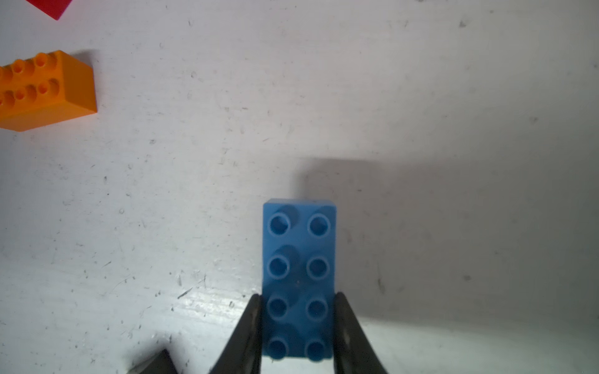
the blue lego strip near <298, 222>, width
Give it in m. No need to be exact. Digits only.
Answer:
0.03
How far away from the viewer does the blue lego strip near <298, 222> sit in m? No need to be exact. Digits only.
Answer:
0.09
